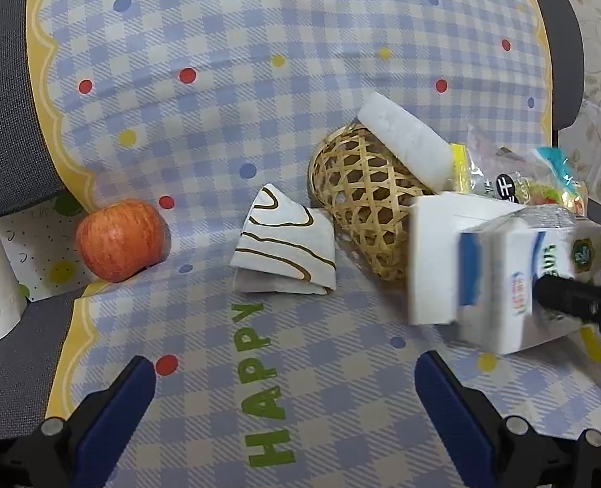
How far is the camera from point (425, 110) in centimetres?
30.1

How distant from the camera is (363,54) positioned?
257 millimetres

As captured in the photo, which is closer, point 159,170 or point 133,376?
point 133,376

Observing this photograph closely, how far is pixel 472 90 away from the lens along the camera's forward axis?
298 millimetres

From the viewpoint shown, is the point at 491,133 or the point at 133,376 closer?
the point at 133,376

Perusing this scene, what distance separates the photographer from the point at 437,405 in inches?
3.45

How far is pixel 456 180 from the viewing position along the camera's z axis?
185mm

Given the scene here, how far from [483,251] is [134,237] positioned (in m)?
0.24

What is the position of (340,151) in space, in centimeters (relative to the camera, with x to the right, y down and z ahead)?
(3.4, -7.8, 26.3)

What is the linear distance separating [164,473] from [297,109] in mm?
275

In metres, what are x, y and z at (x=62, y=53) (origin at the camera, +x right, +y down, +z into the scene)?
(-0.183, -0.157, 0.171)

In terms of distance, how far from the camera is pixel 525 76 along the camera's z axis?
0.30 m

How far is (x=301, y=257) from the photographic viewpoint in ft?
0.72

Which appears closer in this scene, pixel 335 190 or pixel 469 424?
pixel 469 424

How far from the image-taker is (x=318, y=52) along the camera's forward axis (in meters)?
0.24

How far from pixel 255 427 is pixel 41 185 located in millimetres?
262

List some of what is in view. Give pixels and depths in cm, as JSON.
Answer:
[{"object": "folded napkin", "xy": [286, 246], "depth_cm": 23.1}, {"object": "cloth", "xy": [265, 467], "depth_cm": 12.8}, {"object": "tipped woven basket", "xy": [364, 209], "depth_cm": 22.2}, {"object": "red apple", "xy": [123, 238], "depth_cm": 23.0}, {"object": "white roll", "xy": [406, 138], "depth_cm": 21.5}, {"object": "white box", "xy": [435, 257], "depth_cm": 16.3}]

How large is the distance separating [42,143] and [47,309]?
0.482 feet
